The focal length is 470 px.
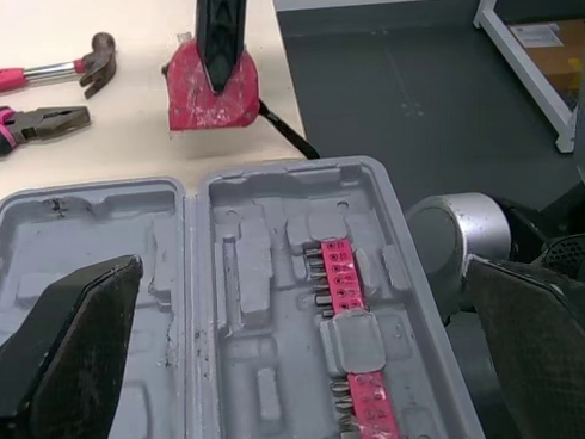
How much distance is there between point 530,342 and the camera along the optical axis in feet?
0.261

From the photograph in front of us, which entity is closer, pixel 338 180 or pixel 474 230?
pixel 338 180

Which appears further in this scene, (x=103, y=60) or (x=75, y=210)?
(x=103, y=60)

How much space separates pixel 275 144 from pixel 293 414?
0.612 ft

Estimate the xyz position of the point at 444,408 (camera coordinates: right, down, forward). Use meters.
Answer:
(0.070, 0.087, 0.218)

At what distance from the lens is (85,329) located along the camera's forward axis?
6.8cm

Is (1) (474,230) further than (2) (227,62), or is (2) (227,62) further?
(1) (474,230)

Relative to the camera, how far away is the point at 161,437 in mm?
209

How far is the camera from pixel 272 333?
24.2cm

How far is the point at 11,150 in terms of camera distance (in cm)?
34.1

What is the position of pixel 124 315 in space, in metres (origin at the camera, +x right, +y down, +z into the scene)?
(-0.031, 0.018, 0.086)

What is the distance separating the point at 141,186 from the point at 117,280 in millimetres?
219

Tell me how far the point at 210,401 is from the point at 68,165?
0.211 metres

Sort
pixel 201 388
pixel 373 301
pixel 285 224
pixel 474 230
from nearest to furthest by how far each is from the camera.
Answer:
pixel 201 388 → pixel 373 301 → pixel 285 224 → pixel 474 230

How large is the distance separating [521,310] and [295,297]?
0.585 feet

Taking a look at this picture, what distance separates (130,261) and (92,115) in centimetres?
31.5

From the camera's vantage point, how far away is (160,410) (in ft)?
0.711

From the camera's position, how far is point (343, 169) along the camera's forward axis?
11.68 inches

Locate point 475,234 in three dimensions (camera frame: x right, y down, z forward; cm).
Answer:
(13.1, 1.1, 34.3)

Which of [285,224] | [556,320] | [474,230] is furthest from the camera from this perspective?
[474,230]

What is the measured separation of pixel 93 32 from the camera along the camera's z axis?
1.430 feet

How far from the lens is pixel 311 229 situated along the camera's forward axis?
0.887 feet
